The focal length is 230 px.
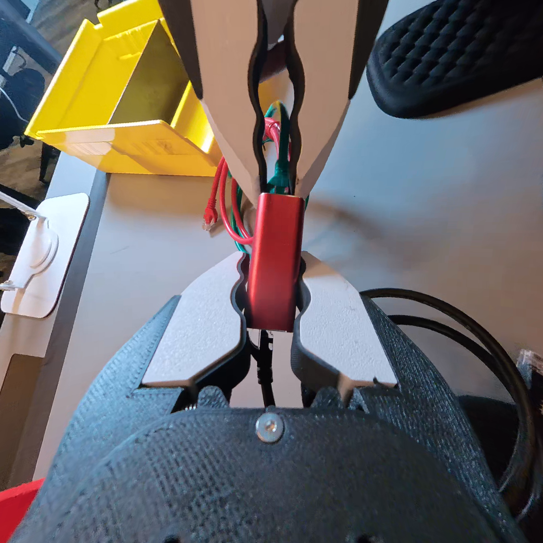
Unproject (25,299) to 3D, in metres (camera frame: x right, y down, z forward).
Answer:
(-0.425, 0.048, 0.394)

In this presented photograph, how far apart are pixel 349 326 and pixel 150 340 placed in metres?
0.067

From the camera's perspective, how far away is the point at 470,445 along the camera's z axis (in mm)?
51

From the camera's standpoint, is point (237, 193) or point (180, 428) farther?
point (237, 193)

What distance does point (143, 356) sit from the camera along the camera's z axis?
0.069 m

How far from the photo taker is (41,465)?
0.955ft

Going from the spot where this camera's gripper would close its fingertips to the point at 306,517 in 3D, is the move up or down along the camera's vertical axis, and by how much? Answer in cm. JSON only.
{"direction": "down", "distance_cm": 5.1}

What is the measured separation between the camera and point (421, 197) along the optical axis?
212mm

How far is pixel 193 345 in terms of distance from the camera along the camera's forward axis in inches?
2.85

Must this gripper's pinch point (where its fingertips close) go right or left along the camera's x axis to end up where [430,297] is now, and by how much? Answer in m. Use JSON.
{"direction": "right", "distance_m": 0.107}

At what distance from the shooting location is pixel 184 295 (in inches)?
3.67

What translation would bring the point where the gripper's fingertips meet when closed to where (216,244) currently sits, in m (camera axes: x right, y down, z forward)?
(-0.069, -0.025, 0.140)

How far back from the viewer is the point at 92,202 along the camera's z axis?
40.6cm

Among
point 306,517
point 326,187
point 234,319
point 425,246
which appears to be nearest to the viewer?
point 306,517

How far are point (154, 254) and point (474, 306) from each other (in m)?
0.354

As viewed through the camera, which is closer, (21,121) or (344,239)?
(344,239)

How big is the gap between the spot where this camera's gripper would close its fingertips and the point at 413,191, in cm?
16.6

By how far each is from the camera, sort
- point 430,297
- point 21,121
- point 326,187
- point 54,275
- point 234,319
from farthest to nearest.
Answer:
point 21,121 → point 54,275 → point 326,187 → point 430,297 → point 234,319

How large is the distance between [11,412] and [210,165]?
1.516ft

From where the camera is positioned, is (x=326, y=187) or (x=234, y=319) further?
(x=326, y=187)

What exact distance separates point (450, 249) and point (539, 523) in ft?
0.559

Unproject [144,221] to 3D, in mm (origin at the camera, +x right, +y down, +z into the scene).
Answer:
(-192, -75, 343)

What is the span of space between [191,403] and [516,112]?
1.078ft

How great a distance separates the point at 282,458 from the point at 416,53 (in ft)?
1.142

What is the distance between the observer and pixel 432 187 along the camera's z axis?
0.692ft

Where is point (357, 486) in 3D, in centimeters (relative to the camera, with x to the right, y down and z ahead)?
(1.6, 4.0, 4.2)

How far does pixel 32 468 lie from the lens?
29.5cm
